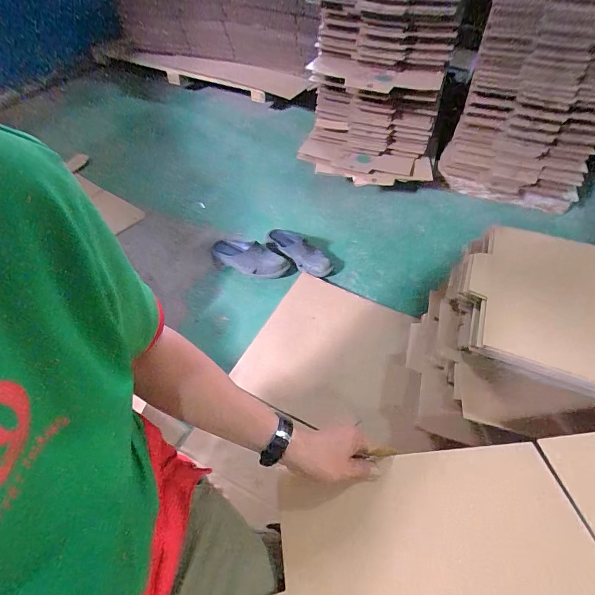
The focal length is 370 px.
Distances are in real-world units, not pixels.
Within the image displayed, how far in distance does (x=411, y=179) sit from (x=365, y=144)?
0.21 meters

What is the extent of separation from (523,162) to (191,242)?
1181 mm

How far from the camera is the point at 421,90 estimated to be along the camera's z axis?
1.12 meters

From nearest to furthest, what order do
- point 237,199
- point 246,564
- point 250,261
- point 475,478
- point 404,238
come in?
point 246,564
point 475,478
point 250,261
point 404,238
point 237,199

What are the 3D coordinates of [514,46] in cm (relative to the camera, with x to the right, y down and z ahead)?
(66.5, -76.9, 113.5)

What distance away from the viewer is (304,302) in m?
1.06

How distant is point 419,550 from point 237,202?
50.20 inches

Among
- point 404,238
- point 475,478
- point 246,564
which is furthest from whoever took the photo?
point 404,238

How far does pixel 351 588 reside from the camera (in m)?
0.41

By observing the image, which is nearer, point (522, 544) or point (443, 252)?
point (522, 544)

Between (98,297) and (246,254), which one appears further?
(246,254)

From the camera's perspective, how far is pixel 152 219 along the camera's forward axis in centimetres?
122.6

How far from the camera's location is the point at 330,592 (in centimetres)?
40.5

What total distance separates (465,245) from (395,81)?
0.54 meters

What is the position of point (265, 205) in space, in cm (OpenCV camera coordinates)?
(-12.2, -35.1, 140.7)

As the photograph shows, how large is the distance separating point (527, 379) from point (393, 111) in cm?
92.1

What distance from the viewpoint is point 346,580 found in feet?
1.36

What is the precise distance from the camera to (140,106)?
1.54 metres

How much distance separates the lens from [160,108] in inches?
60.50

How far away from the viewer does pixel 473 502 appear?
46.6 cm

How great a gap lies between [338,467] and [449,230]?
3.523 ft

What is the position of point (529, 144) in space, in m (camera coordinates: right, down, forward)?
(0.789, -0.522, 1.260)

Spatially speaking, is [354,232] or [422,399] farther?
[354,232]
